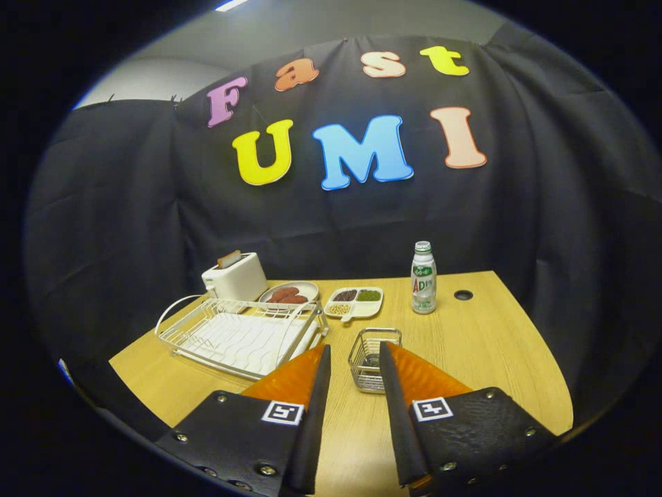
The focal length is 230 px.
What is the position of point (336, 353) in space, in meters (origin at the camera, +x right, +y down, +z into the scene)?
(0.006, 0.252, 0.430)

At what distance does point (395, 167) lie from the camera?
29.40 inches

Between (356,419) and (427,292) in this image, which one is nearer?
(356,419)

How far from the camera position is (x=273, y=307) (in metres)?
0.56

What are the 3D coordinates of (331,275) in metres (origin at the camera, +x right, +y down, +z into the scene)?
(0.000, 0.129, 0.930)

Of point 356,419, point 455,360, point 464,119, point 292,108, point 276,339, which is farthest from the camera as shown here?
point 292,108

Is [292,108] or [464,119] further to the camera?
[292,108]

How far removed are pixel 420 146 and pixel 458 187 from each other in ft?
0.72

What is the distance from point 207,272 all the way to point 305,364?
0.67 m

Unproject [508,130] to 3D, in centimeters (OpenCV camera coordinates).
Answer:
(65.7, -54.0, 54.4)

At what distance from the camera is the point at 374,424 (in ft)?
0.74

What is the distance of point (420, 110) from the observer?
652mm

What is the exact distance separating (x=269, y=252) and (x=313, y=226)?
0.797 ft

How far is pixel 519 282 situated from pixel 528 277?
0.160 ft

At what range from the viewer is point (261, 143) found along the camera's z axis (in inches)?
33.21

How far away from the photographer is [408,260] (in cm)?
82.6

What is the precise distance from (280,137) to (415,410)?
1.00m

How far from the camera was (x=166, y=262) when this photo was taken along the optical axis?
36.70 inches

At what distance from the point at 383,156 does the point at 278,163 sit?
0.42m

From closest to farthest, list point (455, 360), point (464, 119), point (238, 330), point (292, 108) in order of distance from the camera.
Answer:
point (455, 360)
point (238, 330)
point (464, 119)
point (292, 108)

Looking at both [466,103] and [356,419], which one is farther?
[466,103]

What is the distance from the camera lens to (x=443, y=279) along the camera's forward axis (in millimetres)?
693

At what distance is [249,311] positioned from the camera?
2.236 ft
